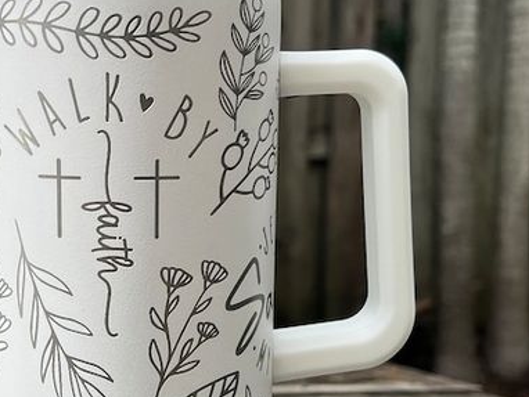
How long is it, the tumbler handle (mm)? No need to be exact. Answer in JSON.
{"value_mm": 111}

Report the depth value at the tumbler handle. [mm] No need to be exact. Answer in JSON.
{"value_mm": 479}

